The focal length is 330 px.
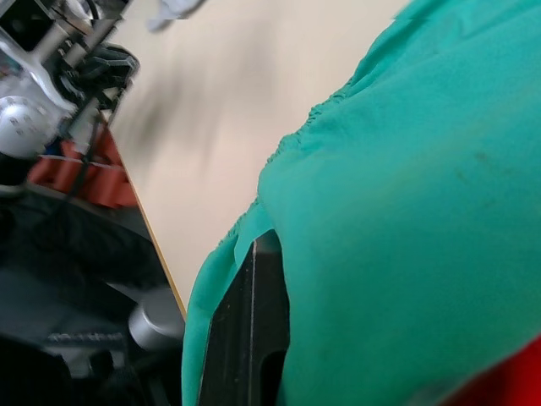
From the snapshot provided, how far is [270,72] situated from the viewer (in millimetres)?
304

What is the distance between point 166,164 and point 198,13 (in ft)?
0.704

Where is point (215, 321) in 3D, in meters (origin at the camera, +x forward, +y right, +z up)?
(0.068, -0.012, -0.025)

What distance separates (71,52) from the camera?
10.71 inches

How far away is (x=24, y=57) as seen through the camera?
25.5 centimetres

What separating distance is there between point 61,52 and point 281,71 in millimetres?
183

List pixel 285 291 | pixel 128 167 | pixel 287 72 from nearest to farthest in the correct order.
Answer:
pixel 285 291
pixel 287 72
pixel 128 167

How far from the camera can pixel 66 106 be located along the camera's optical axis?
11.44 inches

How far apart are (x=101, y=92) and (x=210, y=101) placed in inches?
4.11

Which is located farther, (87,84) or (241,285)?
(87,84)

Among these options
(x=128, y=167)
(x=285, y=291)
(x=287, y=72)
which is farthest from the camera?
(x=128, y=167)

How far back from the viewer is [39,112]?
29.8cm

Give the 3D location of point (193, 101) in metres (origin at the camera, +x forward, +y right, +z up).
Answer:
(0.367, -0.086, 0.109)

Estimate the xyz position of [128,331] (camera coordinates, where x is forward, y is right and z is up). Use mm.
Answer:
(415, -179, -166)

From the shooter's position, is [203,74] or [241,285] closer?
[241,285]

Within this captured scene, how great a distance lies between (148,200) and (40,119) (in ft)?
0.403

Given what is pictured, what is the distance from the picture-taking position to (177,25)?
44.9cm

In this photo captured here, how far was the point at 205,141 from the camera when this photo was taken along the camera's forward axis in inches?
13.03

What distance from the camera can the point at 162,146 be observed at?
14.77 inches

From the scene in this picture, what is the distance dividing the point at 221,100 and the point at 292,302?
298 mm

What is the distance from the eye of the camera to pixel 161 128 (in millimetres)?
389

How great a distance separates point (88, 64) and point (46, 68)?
0.107 ft

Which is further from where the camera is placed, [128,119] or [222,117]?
[128,119]
